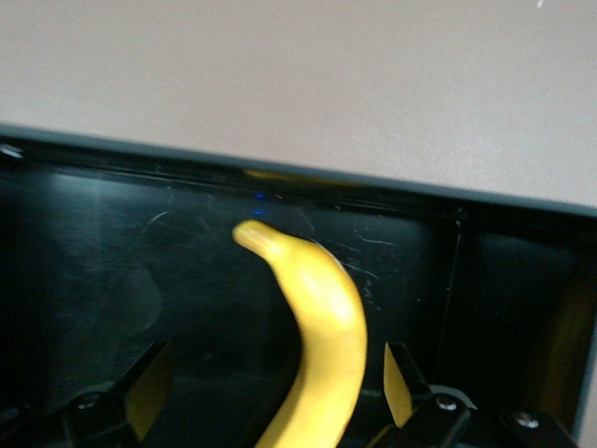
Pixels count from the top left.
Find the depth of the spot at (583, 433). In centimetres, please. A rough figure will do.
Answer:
25 cm
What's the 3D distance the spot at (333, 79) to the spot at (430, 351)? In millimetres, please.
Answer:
185 mm
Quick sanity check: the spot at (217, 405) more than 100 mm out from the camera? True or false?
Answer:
true
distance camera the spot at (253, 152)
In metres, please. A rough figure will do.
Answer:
0.22 m
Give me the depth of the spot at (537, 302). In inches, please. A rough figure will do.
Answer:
7 in
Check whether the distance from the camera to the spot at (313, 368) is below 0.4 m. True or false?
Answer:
true
